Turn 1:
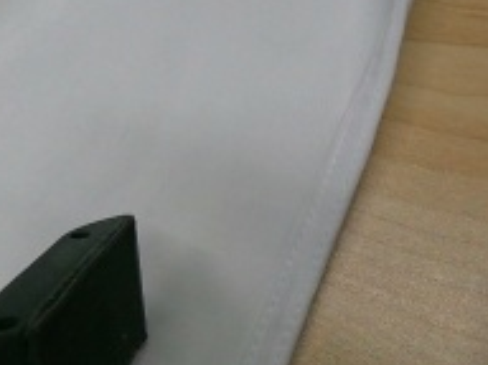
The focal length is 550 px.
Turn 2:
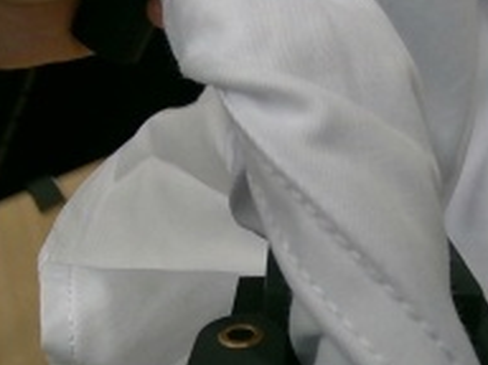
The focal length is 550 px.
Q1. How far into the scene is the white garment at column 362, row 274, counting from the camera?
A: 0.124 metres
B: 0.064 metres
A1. B

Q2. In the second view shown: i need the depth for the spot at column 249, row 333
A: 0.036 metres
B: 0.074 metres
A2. B

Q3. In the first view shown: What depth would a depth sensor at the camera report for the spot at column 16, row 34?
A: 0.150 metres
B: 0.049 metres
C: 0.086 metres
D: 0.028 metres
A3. A

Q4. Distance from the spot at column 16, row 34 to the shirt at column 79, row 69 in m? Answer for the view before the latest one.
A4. 0.022 metres.

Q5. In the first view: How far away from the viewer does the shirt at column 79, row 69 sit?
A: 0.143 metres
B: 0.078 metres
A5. A

